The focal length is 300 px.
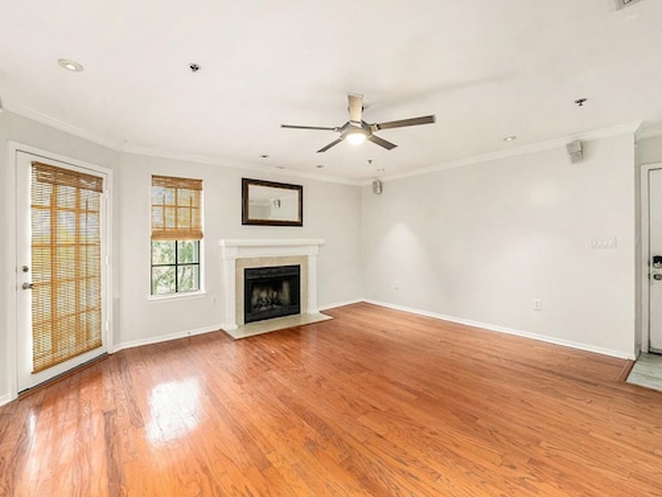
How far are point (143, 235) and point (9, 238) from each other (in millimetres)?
1355

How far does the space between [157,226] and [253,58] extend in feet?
9.18

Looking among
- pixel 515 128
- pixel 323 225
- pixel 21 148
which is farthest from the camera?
pixel 323 225

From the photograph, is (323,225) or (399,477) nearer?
(399,477)

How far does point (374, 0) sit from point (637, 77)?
2233 mm

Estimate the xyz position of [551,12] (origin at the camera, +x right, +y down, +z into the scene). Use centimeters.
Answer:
(116, -125, 162)

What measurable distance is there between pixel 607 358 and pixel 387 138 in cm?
346

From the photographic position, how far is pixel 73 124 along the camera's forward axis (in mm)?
2934

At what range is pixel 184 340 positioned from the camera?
3992mm

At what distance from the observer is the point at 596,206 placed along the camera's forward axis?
11.7ft

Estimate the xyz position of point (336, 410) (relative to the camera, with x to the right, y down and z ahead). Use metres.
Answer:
(0.03, 1.28, 2.43)

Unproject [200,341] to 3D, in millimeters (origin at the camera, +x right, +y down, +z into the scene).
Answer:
(-1739, 1223, 3955)

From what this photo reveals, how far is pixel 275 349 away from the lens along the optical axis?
12.1 ft

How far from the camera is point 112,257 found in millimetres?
3491

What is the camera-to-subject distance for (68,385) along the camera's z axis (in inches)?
108

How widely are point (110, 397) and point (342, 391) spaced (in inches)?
79.1

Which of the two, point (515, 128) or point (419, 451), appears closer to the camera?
point (419, 451)

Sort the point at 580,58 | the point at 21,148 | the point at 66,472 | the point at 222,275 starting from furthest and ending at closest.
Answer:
1. the point at 222,275
2. the point at 21,148
3. the point at 580,58
4. the point at 66,472

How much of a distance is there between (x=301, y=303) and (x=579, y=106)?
4381 mm

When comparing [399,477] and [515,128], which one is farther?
[515,128]

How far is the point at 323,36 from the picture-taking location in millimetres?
1764

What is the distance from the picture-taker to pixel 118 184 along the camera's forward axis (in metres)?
3.58

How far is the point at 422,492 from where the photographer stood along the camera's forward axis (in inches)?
65.8
